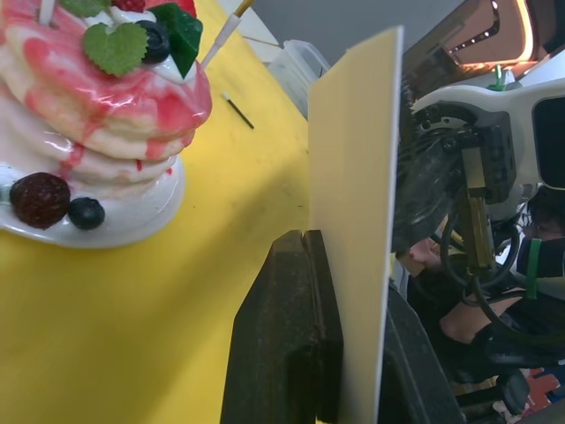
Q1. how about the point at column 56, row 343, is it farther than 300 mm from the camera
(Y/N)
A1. N

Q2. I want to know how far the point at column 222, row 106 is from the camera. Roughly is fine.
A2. approx. 316 mm

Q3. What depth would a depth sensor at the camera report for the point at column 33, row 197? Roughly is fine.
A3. approx. 118 mm

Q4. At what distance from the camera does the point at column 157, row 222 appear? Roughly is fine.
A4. approx. 163 mm

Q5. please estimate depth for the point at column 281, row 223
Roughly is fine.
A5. approx. 281 mm

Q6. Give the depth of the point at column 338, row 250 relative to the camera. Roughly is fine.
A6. approx. 64 mm

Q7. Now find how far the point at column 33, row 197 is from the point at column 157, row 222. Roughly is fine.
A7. approx. 54 mm

